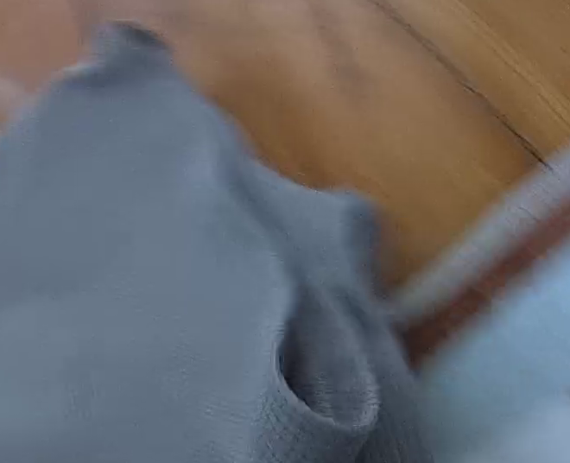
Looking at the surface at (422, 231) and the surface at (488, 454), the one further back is the surface at (422, 231).
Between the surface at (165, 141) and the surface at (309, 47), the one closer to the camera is the surface at (165, 141).
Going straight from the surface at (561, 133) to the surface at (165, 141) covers 14 centimeters.
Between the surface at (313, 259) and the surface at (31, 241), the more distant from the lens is the surface at (31, 241).
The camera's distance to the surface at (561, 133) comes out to 20 centimeters.
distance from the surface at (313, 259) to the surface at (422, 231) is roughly 4 centimeters
